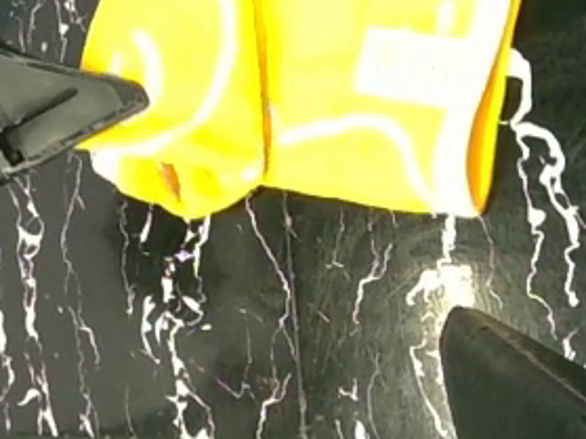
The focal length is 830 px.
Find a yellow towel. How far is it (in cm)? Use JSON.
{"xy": [318, 68], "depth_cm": 40.8}
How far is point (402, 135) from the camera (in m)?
0.376
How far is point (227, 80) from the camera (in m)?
0.410
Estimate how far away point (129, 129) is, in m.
0.427
